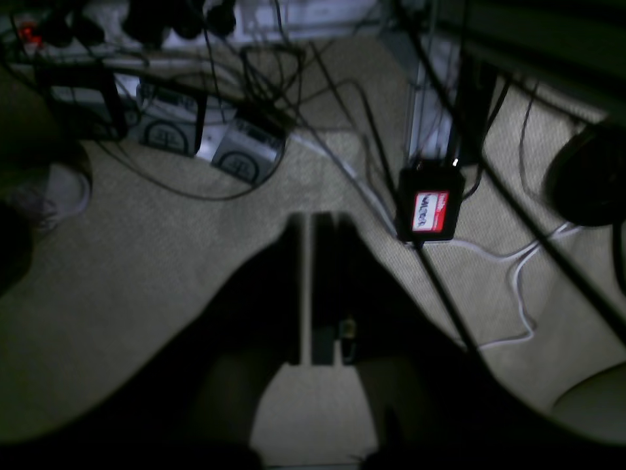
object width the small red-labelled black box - 0.099m
